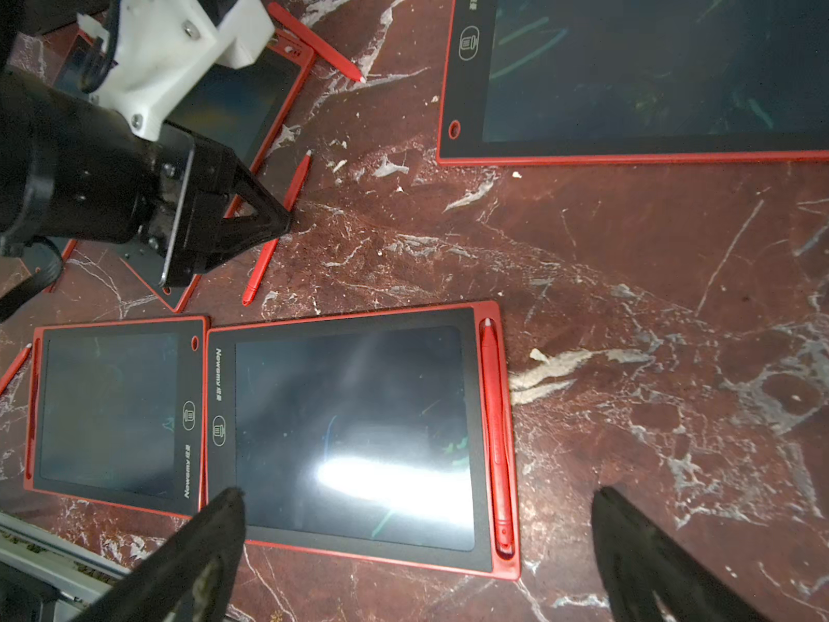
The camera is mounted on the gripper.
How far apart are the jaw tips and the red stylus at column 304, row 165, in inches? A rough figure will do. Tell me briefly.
Approximately 9 in.
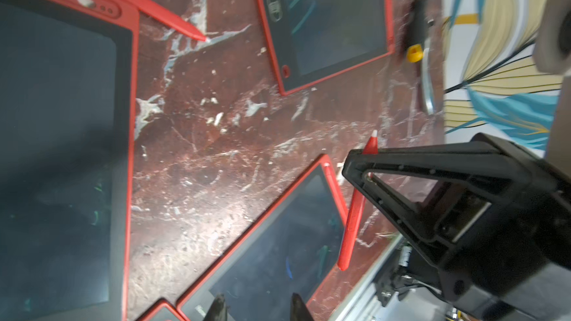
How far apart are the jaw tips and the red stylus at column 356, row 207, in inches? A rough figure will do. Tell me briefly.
Approximately 4 in.
